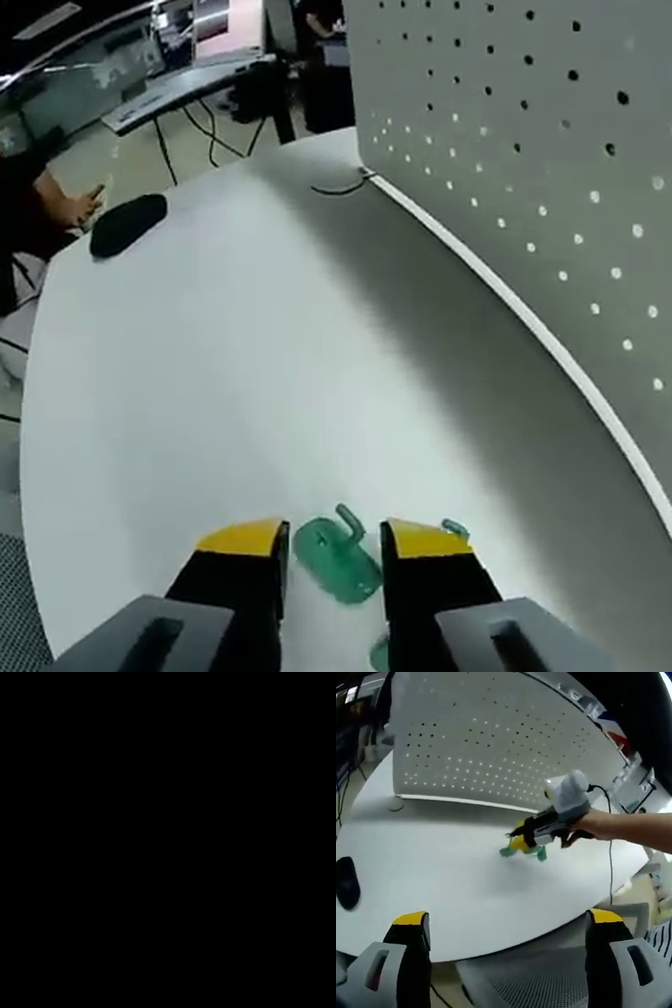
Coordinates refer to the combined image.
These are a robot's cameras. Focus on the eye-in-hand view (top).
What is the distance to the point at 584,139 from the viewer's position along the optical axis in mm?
108

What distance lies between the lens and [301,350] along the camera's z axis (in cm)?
20.9

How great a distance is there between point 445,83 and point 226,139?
298.1 cm

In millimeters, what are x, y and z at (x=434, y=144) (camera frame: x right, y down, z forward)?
(69, -135, 211)

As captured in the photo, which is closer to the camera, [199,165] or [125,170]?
[199,165]

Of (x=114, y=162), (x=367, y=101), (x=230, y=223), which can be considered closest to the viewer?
(x=367, y=101)

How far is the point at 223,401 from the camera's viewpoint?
19.2cm

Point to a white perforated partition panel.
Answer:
(641, 200)

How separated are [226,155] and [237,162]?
2.257 m

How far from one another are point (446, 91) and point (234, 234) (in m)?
0.210

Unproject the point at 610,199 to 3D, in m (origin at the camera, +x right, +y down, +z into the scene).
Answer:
(0.121, -0.063, 0.110)

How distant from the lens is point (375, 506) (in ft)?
0.491

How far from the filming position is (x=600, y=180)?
0.364ft

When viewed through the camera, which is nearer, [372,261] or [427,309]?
[427,309]

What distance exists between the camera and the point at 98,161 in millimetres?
3174

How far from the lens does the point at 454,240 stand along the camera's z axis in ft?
0.832

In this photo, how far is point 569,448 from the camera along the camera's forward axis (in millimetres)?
152

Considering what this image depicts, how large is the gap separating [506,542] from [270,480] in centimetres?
12.1
